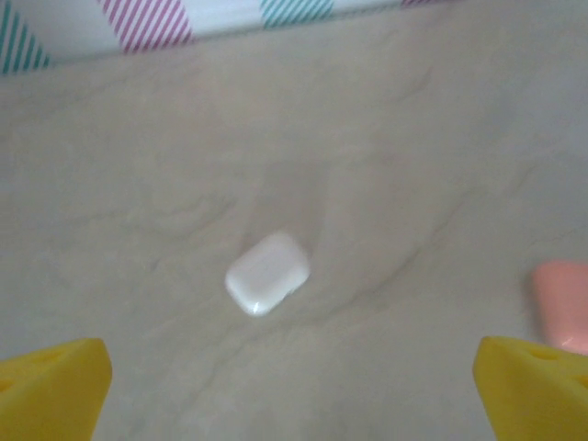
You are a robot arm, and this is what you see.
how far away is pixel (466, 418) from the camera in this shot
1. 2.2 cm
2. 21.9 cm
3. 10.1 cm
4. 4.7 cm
2.
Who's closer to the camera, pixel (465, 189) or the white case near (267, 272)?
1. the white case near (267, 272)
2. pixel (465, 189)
1.
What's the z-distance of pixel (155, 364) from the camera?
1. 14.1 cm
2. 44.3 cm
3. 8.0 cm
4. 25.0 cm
4.
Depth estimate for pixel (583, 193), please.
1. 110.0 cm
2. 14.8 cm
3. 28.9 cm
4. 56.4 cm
3.
